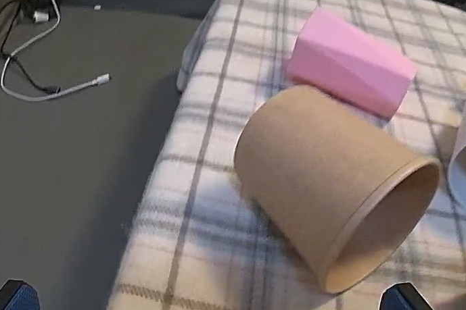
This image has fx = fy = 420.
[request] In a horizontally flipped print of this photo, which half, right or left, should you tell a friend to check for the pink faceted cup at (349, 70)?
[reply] left
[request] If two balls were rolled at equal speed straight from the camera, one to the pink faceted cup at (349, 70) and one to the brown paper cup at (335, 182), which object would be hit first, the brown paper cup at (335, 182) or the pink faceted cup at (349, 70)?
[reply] the brown paper cup
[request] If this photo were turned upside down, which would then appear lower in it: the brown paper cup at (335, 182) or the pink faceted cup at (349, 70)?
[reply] the pink faceted cup
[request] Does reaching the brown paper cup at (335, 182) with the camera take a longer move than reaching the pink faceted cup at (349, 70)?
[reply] no
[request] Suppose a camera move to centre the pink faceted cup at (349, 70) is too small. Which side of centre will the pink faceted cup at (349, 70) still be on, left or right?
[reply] right
